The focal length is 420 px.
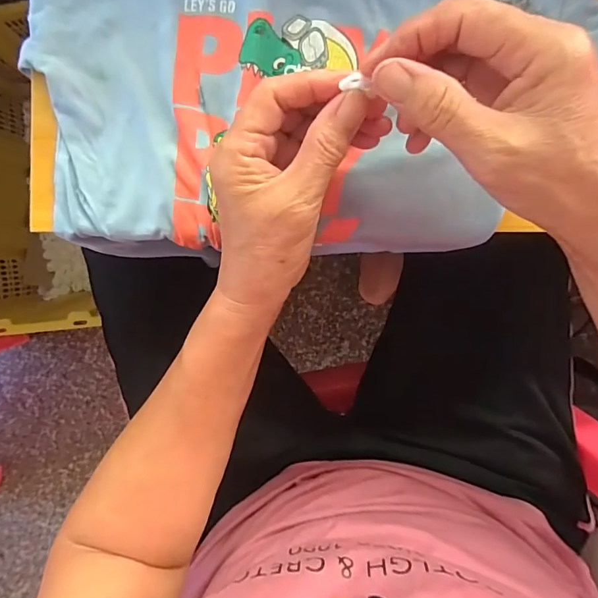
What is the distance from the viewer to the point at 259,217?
0.213 meters

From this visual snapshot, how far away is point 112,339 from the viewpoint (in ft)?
1.283

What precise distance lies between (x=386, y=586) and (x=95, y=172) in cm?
30.0

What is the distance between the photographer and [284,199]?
20.7 centimetres

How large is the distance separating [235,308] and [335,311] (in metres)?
0.592

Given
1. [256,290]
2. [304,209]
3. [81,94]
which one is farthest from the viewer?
[81,94]

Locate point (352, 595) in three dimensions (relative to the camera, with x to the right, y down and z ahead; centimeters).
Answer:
(2.6, 15.1, 24.4)

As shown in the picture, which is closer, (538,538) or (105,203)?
(105,203)

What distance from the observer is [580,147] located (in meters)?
0.173

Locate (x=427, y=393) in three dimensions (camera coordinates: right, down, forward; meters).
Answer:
(0.120, 0.086, 0.429)

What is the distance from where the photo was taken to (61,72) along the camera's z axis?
256 millimetres

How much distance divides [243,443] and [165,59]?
0.337 metres

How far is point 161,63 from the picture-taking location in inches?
10.36

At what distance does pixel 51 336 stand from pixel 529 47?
35.94 inches

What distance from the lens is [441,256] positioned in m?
0.416

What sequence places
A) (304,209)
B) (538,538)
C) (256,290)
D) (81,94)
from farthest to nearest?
(538,538) > (81,94) > (256,290) > (304,209)

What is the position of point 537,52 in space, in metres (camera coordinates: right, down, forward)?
(0.094, -0.099, 0.164)

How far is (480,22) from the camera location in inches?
6.54

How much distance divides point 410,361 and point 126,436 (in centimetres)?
27.4

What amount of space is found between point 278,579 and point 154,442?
10.6 cm

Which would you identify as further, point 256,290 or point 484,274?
point 484,274

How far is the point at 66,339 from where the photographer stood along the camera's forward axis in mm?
839
